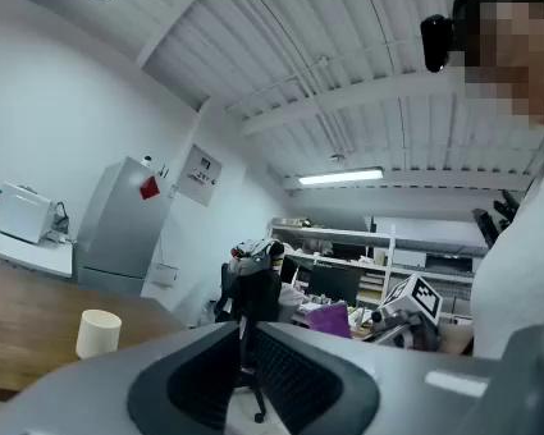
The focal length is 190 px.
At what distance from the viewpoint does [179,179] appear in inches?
77.07

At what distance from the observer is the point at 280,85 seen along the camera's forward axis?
2.007 meters

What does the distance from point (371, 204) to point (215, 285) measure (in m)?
2.984

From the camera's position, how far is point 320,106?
1.925 meters

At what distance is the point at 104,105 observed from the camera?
139.8cm

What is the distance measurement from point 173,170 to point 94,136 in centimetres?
91.8

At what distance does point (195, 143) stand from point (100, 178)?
111.8 cm

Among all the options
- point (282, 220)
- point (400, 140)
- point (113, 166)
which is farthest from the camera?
point (282, 220)

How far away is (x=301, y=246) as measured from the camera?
3.788m

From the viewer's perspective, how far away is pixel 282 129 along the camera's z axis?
8.863 feet

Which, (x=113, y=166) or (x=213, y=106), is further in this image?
(x=213, y=106)

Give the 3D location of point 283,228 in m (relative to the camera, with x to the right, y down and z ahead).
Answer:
(0.201, 0.187, 3.334)

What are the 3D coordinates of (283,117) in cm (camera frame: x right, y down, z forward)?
(16.1, -123.9, 225.8)

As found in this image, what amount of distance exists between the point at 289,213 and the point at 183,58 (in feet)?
10.965

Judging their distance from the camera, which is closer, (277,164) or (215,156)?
(215,156)

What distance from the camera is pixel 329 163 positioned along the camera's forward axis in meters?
3.189

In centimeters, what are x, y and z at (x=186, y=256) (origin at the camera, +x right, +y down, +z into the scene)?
(-97.6, 44.7, 203.7)

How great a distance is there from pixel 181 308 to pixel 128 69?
113.81 inches

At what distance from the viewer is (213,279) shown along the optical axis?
93.89 inches

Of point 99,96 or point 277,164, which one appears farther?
point 277,164

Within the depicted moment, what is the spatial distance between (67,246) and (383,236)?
10.792 ft

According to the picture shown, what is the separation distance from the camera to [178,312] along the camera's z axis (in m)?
1.928

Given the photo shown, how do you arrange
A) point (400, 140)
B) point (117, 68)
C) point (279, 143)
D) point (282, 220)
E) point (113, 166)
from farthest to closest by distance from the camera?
point (282, 220)
point (279, 143)
point (400, 140)
point (117, 68)
point (113, 166)
